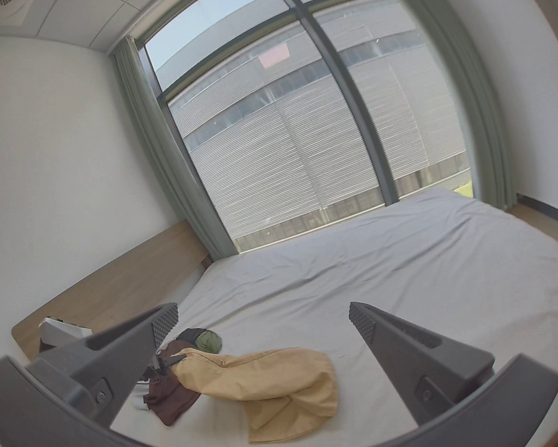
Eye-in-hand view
Operator: Please determine how far apart the surface at (296, 197) and the surface at (296, 340) are.
Robot: 109.4 centimeters
Operator: Quick one: depth of the surface at (296, 197)?
Robot: 148.9 centimeters
Operator: What's the length of the vector from the surface at (156, 239) to the surface at (213, 318)?
Robot: 76.7 centimeters
Operator: What's the depth to the surface at (156, 239)?
Robot: 120.9 centimeters
